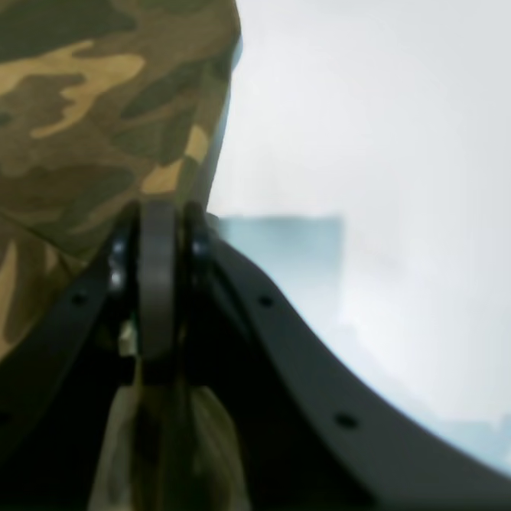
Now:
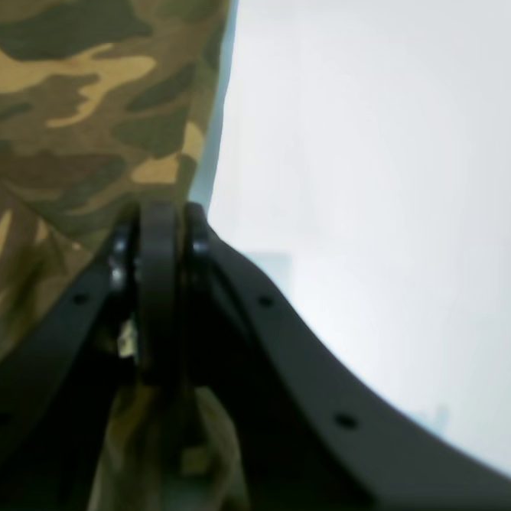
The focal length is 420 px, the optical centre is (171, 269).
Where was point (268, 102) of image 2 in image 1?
[266, 130]
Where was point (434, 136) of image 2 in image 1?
[480, 162]
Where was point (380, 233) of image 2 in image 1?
[412, 283]
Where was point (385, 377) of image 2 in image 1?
hidden
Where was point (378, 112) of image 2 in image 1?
[405, 136]
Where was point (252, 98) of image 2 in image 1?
[246, 127]
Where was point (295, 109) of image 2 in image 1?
[300, 137]
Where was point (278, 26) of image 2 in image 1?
[275, 36]
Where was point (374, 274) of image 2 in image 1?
[405, 331]
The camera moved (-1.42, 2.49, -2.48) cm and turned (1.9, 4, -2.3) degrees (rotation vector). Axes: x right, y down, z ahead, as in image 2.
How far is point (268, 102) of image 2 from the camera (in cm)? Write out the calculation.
In image 1: (266, 130)
Lens distortion: small
With the camera's turn undone = (266, 130) rotated by (-1.9, -4, 2.3) degrees = (240, 150)
Shift in y = 150 - 102 = 48 px
Pixels from centre = 150 - 269 = -119 px
Depth = (focal length · move down - pixels from centre · move ahead) / shift = (420 · 2.49 - (-119) · (-2.48)) / 48 = (1045.8 - 295.12) / 48 = 750.68 / 48 = 15.6 cm
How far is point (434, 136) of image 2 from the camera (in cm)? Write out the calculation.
In image 1: (480, 162)
Lens distortion: small
With the camera's turn undone = (480, 162) rotated by (-1.9, -4, 2.3) degrees = (438, 193)
Shift in y = 193 - 136 = 57 px
Pixels from centre = 193 - 269 = -76 px
Depth = (focal length · move down - pixels from centre · move ahead) / shift = (420 · 2.49 - (-76) · (-2.48)) / 57 = (1045.8 - 188.48) / 57 = 857.32 / 57 = 15.0 cm
